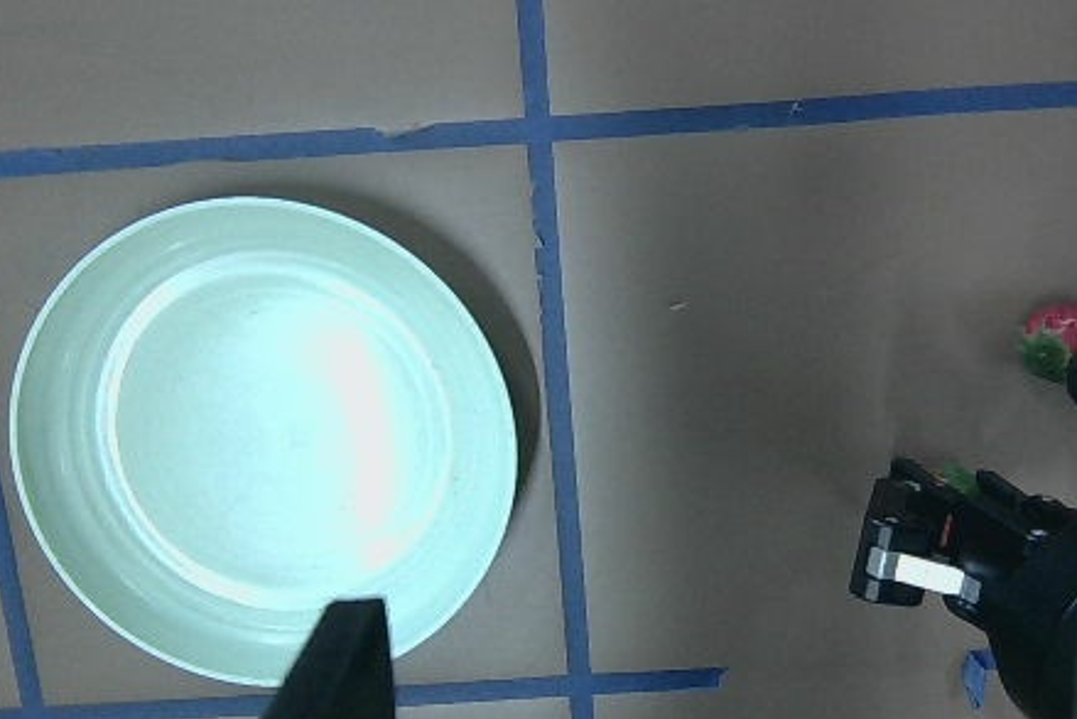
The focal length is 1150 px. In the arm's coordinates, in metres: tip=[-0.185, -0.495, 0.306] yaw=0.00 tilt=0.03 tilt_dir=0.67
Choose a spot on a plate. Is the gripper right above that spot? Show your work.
Plate: pixel (263, 425)
Going straight down, the gripper lands at: (679, 301)
Offset right in the image ≈ -0.170 m
Offset up in the image ≈ -0.048 m
Image right, in the arm's axes = (cos(yaw), sin(yaw)) = (cos(0.00), sin(0.00)) = (1.000, 0.000)
Image up, in the arm's axes = (-sin(yaw), cos(yaw)) = (0.000, 1.000)
Move = offset right × image right + offset up × image up = -0.170 × (1.000, 0.000) + (-0.048) × (0.000, 1.000) = (-0.170, -0.048) m
Goal = tip + move = (-0.185, -0.495) + (-0.170, -0.048) = (-0.355, -0.543) m
Length of the move = √((-0.170)² + (-0.048)²) = 0.177 m
Lined up (within 0.02 m)? 0.177 ≥ 0.02, so no
